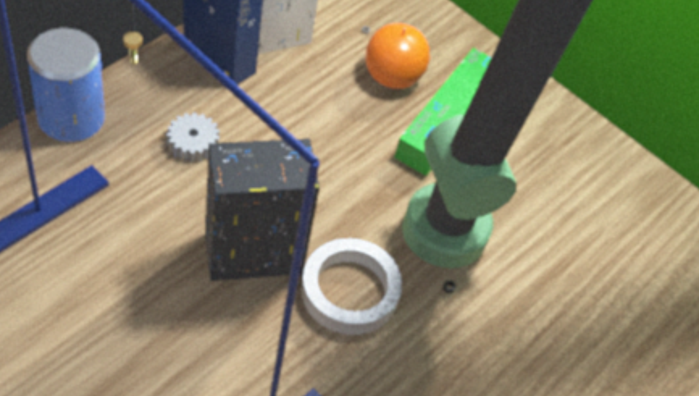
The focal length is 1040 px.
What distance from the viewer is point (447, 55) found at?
1337mm

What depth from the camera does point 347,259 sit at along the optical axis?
1.128m

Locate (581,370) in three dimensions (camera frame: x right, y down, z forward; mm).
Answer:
(245, 182, 1091)

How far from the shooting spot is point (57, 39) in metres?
1.114

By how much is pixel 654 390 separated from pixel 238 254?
45.9cm

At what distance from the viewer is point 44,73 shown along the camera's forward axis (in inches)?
42.80

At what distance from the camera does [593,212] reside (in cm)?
121.9

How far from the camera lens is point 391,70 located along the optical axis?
1.242m

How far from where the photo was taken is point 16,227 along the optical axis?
1.086 m

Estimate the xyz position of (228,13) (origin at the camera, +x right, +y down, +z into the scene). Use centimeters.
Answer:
(-13.5, -20.5, 117.0)

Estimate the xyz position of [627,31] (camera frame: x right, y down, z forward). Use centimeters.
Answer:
(43.7, -26.1, 164.5)

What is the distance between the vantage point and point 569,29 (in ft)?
2.919

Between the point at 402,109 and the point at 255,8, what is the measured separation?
22.1 cm

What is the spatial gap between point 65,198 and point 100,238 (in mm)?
59

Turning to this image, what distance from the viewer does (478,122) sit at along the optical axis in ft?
3.253
